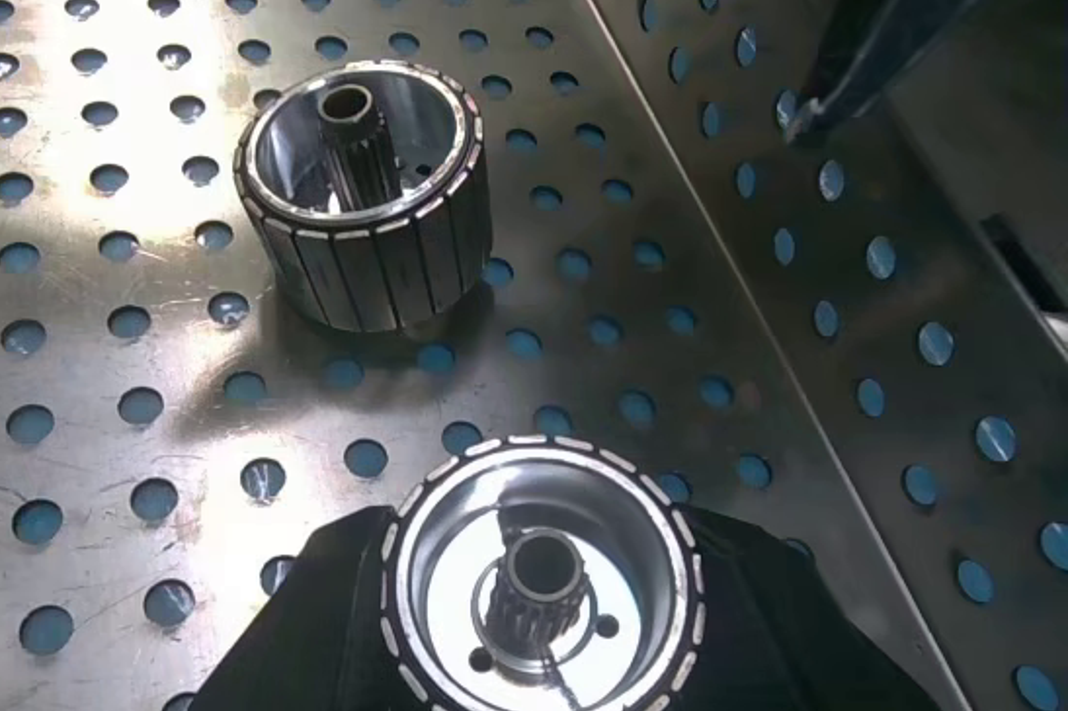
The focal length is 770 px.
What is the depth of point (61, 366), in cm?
11.4
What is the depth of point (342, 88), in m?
0.108
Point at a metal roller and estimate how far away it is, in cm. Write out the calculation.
Location: (362, 167)
Endpoints: (325, 74), (429, 317)
Size in pixels = √((429 - 325)² + (317 - 74)²) = 264 px
Physical size ≈ 3.9 cm
Depth = focal length × physical size / size in pixels = 770 × 3.9 / 264 = 11.4 cm
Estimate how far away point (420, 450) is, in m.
0.115
